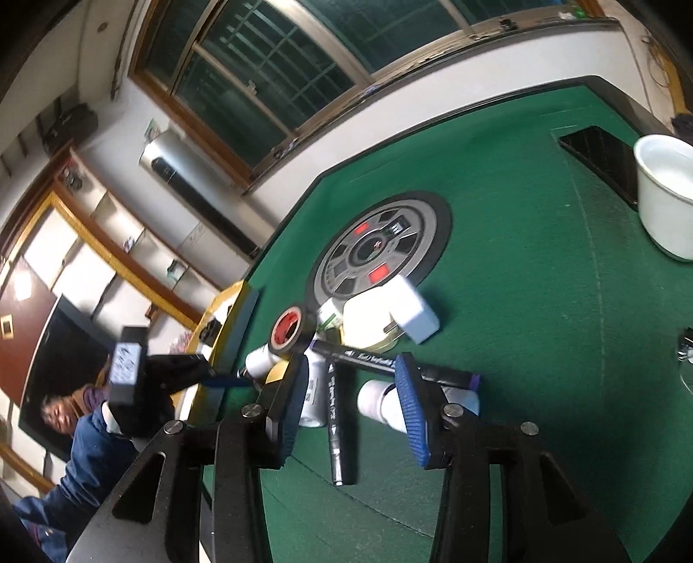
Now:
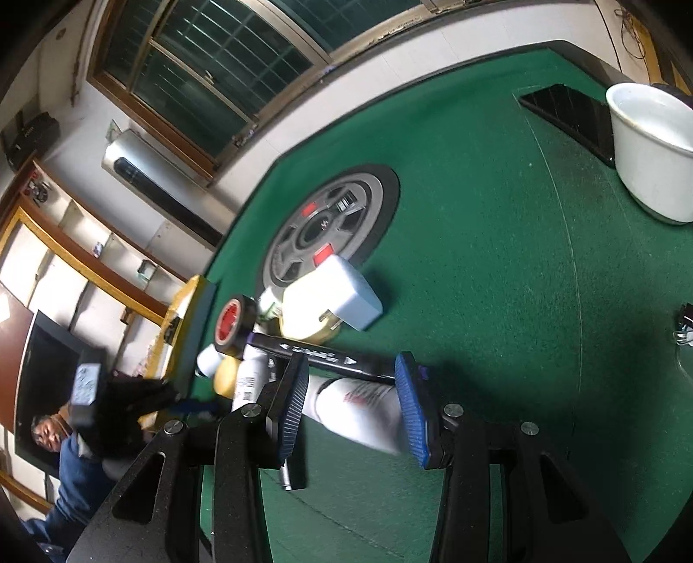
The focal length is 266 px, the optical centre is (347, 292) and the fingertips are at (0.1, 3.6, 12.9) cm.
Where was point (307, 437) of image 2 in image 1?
[362, 436]
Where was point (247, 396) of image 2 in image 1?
[308, 397]
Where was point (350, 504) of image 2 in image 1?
[401, 497]
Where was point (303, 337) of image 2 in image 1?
[365, 346]
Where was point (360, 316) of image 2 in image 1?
[421, 330]
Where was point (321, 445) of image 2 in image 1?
[377, 444]
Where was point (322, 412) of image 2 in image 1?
[386, 413]
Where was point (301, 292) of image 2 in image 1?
[363, 306]
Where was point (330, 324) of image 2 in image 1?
[391, 336]
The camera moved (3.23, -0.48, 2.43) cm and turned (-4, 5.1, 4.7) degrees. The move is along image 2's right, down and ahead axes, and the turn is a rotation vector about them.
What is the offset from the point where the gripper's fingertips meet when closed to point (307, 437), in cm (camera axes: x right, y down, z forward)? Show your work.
In image 1: (362, 436)
Lens distortion: too large to triangulate
Estimated depth: about 17.3 cm
Right of the camera: about -3.0 cm
Down from the camera: about 10.6 cm
Offset = (right, down, depth) - fingertips = (-3.0, 10.6, 17.3) - (0.1, 3.6, 12.9) = (-3.1, 7.0, 4.4) cm
Between the fingers? no
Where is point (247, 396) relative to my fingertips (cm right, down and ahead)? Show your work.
In image 1: (308, 397)
Lens distortion: too large to triangulate
Estimated depth: about 18.7 cm
Right of the camera: about -7.9 cm
Down from the camera: about 8.2 cm
Offset = (right, down, depth) - fingertips = (-7.9, 8.2, 18.7) - (0.1, 3.6, 12.9) = (-8.0, 4.6, 5.8) cm
Between the fingers? no
